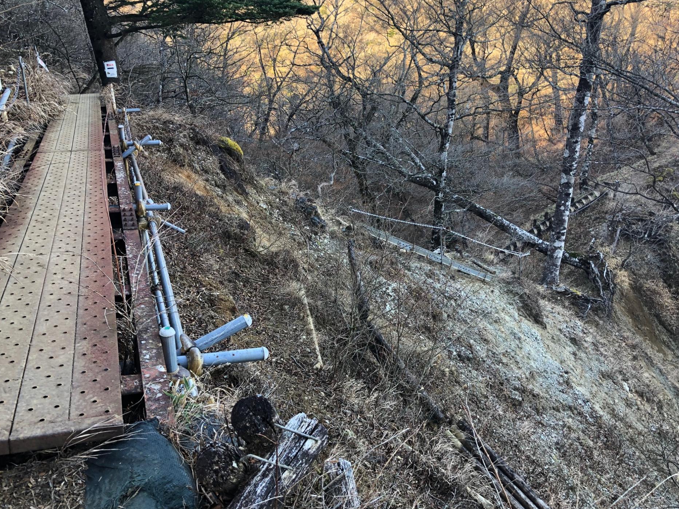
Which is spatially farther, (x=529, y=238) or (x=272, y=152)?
(x=272, y=152)

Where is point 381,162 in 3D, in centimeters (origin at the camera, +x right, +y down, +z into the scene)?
(128, -282, 1433)

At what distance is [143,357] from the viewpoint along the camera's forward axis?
118 inches

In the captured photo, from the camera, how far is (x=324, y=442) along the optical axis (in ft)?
8.73

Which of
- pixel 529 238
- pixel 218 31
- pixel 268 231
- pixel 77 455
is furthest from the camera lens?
pixel 218 31

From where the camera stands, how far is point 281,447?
2.51 metres

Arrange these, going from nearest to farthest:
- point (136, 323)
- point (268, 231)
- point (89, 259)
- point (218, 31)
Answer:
point (136, 323)
point (89, 259)
point (268, 231)
point (218, 31)

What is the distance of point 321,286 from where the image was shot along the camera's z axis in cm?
847

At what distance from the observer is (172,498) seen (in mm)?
2406

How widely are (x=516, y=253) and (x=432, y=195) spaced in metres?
6.84

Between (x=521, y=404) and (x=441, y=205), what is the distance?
7.73 m

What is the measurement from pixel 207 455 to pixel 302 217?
30.0ft

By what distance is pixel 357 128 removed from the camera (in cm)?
1624

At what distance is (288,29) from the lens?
21.7 metres

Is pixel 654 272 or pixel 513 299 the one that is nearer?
pixel 513 299

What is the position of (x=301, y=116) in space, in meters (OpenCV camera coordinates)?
(-1.53, -5.55, 18.74)

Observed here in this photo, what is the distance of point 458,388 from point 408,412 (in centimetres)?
209

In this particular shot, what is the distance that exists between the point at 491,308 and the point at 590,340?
3.03m

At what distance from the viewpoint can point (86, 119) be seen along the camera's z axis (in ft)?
29.9

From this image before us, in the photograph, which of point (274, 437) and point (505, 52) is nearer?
point (274, 437)

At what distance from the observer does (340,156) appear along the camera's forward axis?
1708 centimetres

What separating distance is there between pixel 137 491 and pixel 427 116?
21.1m

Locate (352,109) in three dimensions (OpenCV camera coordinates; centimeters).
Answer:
(51, -567, 1824)
